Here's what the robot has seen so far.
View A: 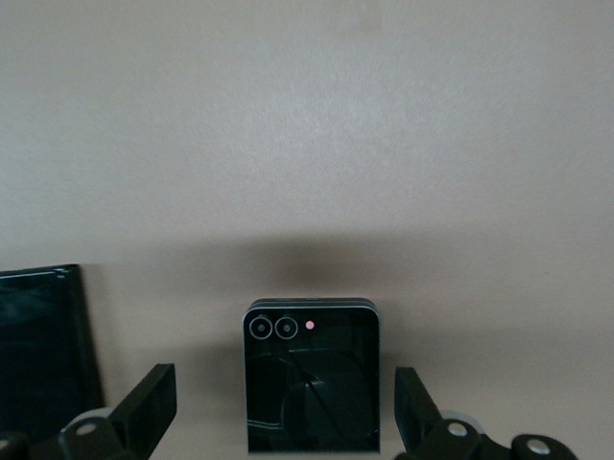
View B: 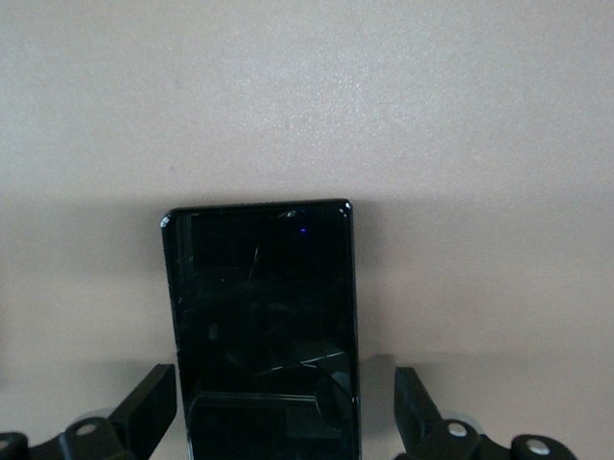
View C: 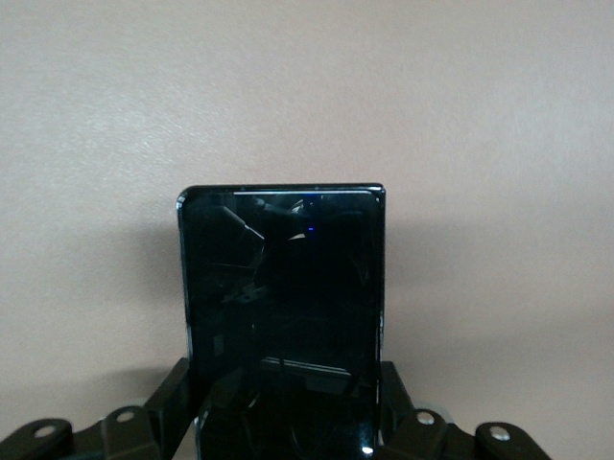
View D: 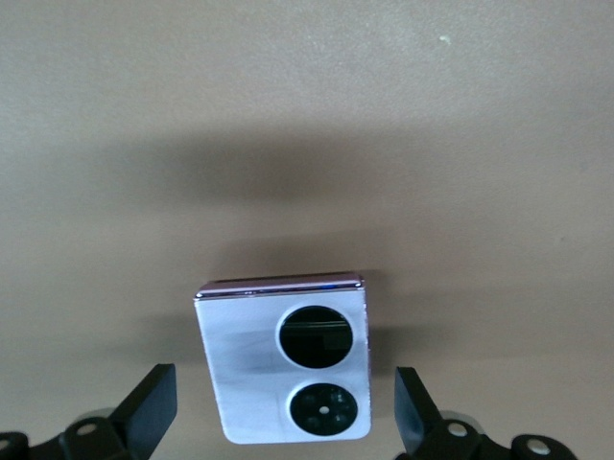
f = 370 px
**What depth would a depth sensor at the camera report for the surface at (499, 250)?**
Somewhere near 0.162 meters.

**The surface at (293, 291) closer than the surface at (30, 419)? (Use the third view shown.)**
Yes.

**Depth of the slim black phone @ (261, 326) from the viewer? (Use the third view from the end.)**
It's about 0.139 meters away.

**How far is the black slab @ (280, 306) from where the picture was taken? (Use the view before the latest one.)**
It's roughly 0.127 meters from the lens.

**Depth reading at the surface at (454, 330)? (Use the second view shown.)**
0.154 meters.

